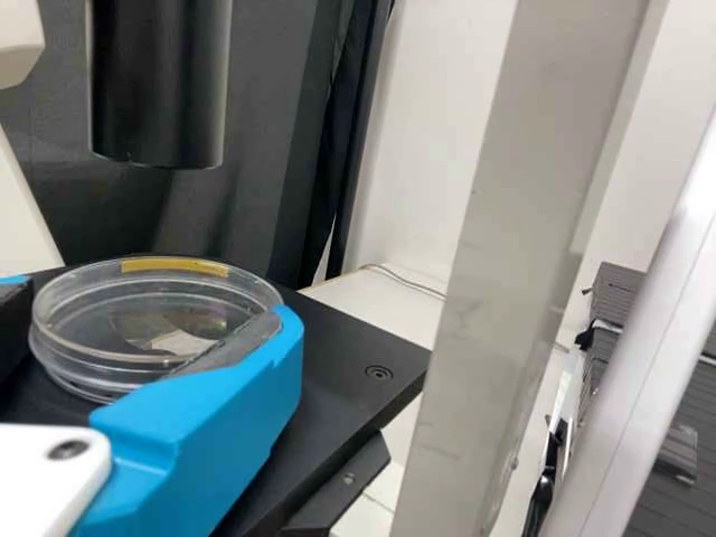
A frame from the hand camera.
Input: What's the distance from my viewpoint to the spot at pixel [591, 421]?
Output: 0.162 metres
Input: Depth estimate for the spot at pixel [620, 503], please.
Output: 0.155 metres
Input: Find the distance between the spot at pixel [620, 503] and the spot at pixel [591, 421].
Output: 0.025 metres
